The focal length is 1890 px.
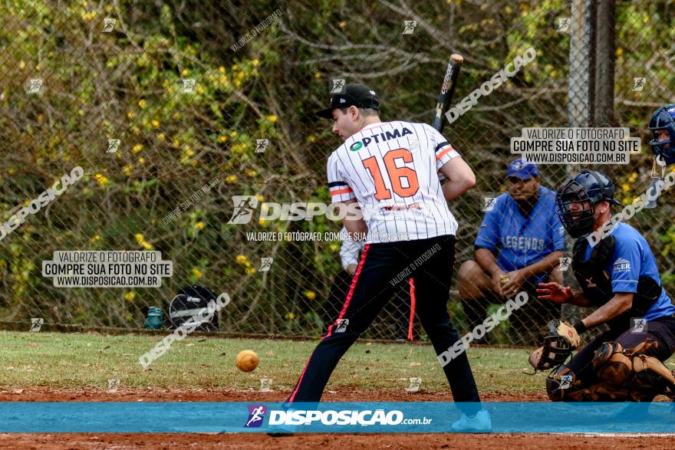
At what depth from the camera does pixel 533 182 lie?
15.5 metres

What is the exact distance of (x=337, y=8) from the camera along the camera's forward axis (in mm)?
19219

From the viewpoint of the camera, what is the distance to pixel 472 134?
61.4 feet

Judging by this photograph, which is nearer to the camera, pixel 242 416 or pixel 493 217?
pixel 242 416

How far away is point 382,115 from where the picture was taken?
61.6 feet

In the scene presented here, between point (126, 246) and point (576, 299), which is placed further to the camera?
point (126, 246)

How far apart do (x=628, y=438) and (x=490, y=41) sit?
33.8 feet

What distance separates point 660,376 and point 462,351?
122 cm

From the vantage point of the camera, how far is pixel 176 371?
13.0 meters

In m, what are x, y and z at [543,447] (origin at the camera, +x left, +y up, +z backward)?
(-0.92, -0.99, -8.41)

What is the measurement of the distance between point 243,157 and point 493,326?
10.0 feet

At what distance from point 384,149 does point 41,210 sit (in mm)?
9649

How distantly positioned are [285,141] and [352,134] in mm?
8854

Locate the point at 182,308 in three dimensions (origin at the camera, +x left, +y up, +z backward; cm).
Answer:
(145, -78, -1769)

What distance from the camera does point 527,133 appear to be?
1703 centimetres

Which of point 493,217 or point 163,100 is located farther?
point 163,100

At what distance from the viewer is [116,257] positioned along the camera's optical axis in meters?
17.8

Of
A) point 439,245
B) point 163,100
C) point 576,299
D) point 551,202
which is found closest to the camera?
point 439,245

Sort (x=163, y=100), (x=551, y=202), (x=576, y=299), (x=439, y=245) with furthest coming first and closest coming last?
(x=163, y=100) → (x=551, y=202) → (x=576, y=299) → (x=439, y=245)

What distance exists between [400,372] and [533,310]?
3479 millimetres

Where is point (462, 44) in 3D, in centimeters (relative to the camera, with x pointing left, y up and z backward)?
(-126, 183, -1908)

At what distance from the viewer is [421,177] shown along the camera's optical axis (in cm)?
919

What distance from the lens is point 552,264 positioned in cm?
1527
